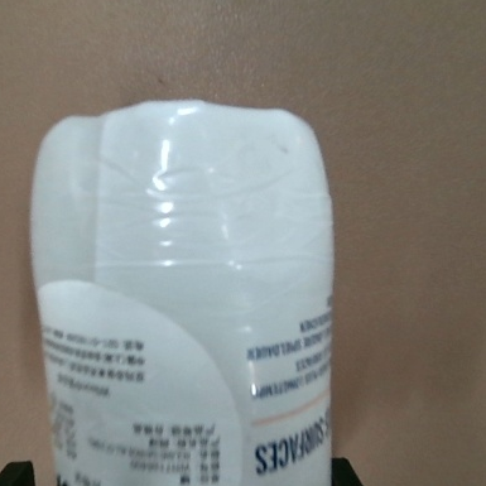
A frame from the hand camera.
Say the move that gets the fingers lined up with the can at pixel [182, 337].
Right 0.2 inches and up 2.3 inches.

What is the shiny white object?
It is a white packaged container with printed labels.

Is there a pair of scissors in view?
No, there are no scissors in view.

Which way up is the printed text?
The printed text is upside down.

